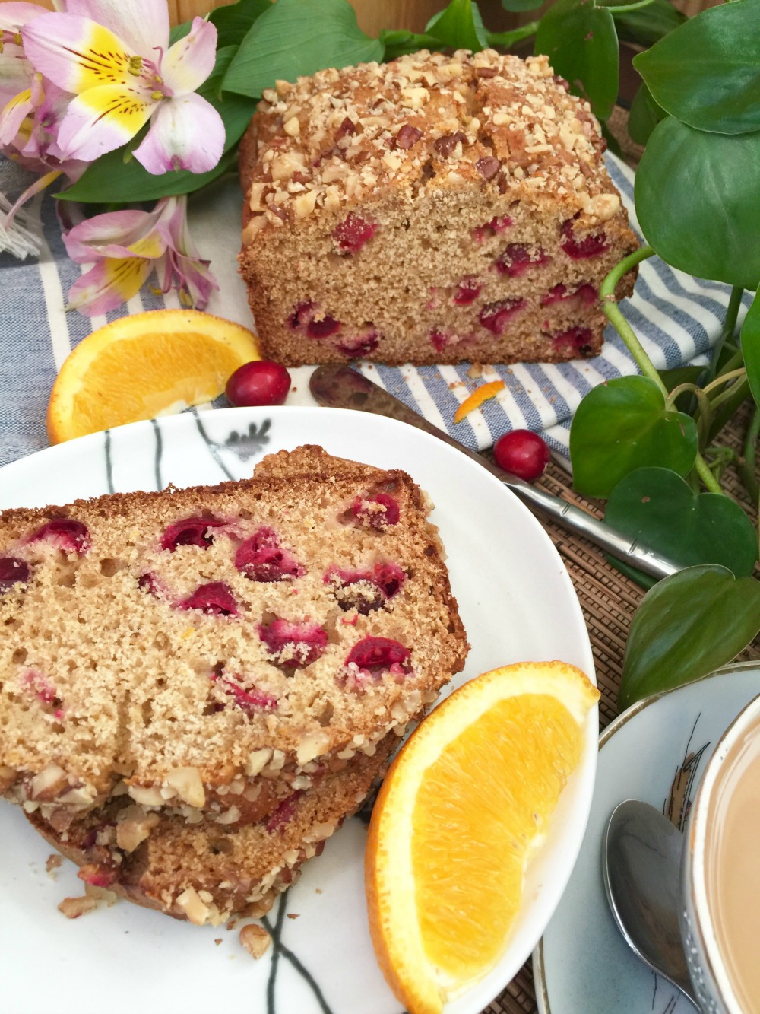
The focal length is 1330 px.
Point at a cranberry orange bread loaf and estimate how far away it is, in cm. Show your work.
Pixel: (428, 214)
Endpoints: (245, 211), (625, 217)
Size in pixels = sqrt((625 - 245)^2 + (217 - 211)^2) = 380 px
Actual size ≈ 11.7 cm
Depth = focal length * actual size / size in pixels = 1330 * 11.7 / 380 = 40.9 cm
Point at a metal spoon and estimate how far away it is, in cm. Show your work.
Pixel: (647, 888)
Endpoints: (628, 799), (695, 1008)
Size in pixels = sqrt((695 - 628)^2 + (1008 - 799)^2) = 219 px
Actual size ≈ 5.0 cm
Depth = focal length * actual size / size in pixels = 1330 * 5.0 / 219 = 30.4 cm
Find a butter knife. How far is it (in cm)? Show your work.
Pixel: (565, 513)
Endpoints: (315, 370), (674, 571)
Size in pixels = sqrt((674 - 315)^2 + (571 - 370)^2) = 411 px
Actual size ≈ 12.0 cm
Depth = focal length * actual size / size in pixels = 1330 * 12.0 / 411 = 38.8 cm
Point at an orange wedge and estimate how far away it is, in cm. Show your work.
Pixel: (145, 370)
Endpoints: (48, 407), (251, 332)
Size in pixels = sqrt((251 - 48)^2 + (407 - 332)^2) = 216 px
Actual size ≈ 6.4 cm
Depth = focal length * actual size / size in pixels = 1330 * 6.4 / 216 = 39.4 cm
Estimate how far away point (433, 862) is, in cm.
28.3
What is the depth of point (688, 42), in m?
0.336
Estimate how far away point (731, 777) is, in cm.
27.2
